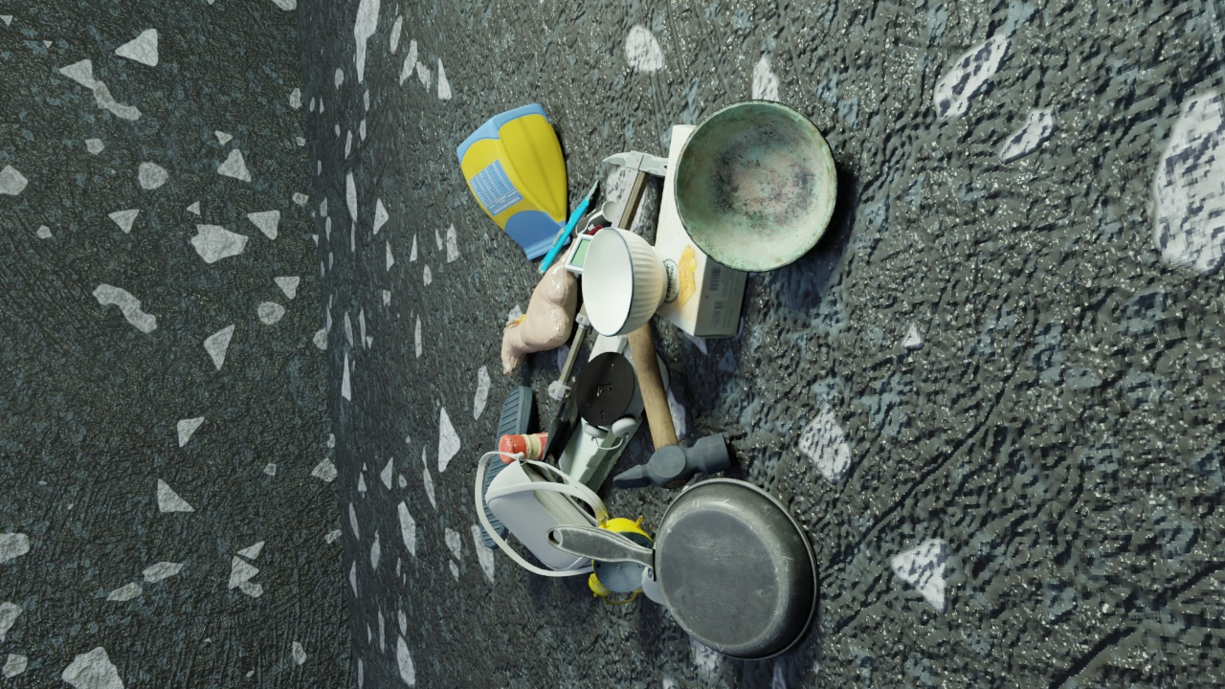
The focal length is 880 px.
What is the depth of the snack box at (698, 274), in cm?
93.5
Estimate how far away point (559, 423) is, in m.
1.224
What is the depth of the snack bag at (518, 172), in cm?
132.1
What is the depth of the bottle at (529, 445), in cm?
128.8
